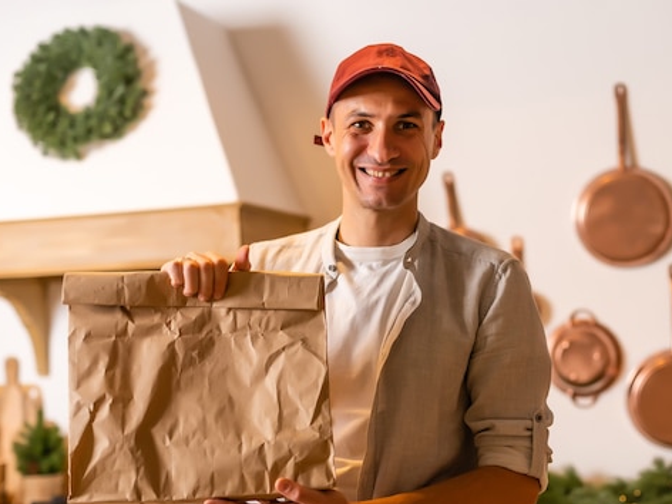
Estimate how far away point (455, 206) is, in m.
2.846
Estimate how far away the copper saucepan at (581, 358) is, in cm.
276.4
